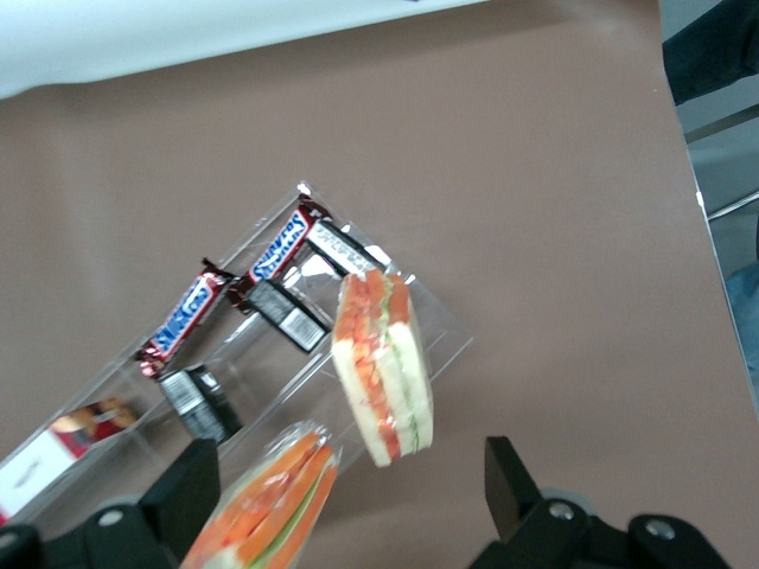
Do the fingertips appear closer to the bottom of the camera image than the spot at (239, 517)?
No.
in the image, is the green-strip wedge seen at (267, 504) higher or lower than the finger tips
The green-strip wedge seen at (267, 504) is lower in the image.
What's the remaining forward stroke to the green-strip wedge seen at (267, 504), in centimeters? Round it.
The green-strip wedge seen at (267, 504) is 12 centimeters ahead.
